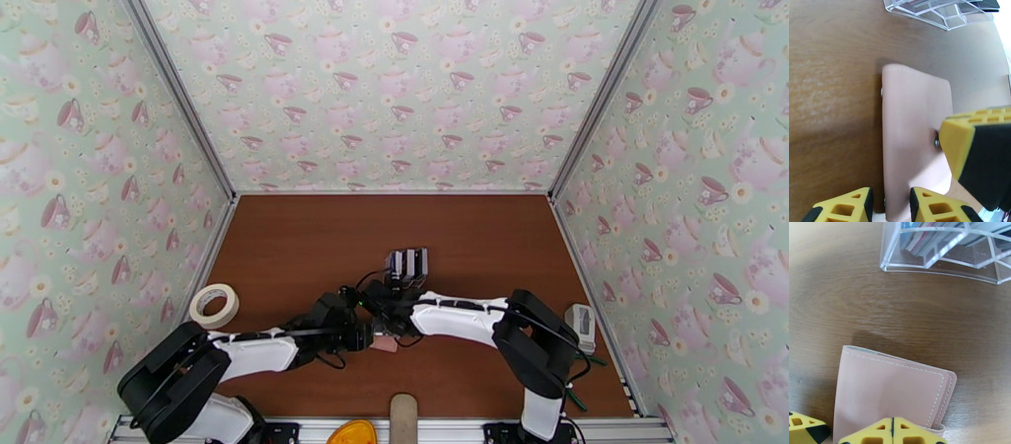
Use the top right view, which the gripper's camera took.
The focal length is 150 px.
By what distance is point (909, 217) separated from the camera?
94mm

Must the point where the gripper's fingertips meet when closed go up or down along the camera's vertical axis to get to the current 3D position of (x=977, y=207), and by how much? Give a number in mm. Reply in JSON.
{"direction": "down", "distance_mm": 126}

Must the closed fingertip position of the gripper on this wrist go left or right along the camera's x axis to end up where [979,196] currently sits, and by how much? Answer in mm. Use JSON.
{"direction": "right", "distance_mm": 43}

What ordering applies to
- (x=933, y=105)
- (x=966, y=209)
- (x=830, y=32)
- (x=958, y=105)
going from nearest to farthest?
(x=966, y=209) → (x=830, y=32) → (x=933, y=105) → (x=958, y=105)

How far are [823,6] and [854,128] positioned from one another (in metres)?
0.09

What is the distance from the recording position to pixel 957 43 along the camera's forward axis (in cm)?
17.6

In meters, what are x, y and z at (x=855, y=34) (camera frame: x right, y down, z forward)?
(-0.029, -0.051, 0.090)

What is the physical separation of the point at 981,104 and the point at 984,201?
17.4 cm

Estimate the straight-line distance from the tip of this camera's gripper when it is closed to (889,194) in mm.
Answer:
6

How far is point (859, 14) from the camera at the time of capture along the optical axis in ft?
0.30

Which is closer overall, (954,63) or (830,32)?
(830,32)

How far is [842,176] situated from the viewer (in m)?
0.08

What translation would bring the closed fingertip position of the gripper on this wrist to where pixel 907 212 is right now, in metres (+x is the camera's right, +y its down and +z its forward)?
(0.007, 0.023, 0.004)

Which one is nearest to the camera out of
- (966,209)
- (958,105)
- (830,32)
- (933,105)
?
(966,209)

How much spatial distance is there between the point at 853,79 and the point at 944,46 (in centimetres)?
11.3

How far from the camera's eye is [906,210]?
3.64 inches

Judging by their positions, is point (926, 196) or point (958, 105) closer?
point (926, 196)

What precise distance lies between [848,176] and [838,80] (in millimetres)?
57

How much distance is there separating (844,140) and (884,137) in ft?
0.08

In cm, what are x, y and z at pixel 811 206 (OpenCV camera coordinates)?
(-5.1, 5.5, 6.4)

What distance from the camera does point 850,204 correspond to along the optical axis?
6.4 cm

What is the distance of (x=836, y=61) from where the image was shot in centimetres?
8.2

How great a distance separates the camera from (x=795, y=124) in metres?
0.07

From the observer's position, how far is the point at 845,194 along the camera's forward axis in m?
0.07

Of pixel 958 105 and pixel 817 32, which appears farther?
pixel 958 105

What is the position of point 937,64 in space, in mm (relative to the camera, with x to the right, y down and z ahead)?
(36, -44, 141)

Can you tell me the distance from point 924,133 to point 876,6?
0.349ft
